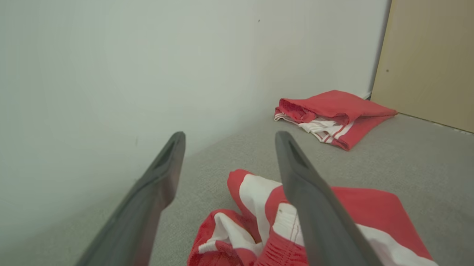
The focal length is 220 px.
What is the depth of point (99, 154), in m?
0.445
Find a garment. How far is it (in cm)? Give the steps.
Position in the image: (337, 116)
Opposite edges: (282, 98), (370, 130)
Size in the image = sqrt((370 - 282)^2 + (130 - 98)^2) = 94 px
Physical size ≈ 19.0 cm
Depth = focal length * physical size / size in the image = 220 * 19.0 / 94 = 44.5 cm
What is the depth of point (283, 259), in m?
0.151
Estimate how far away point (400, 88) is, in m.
1.088
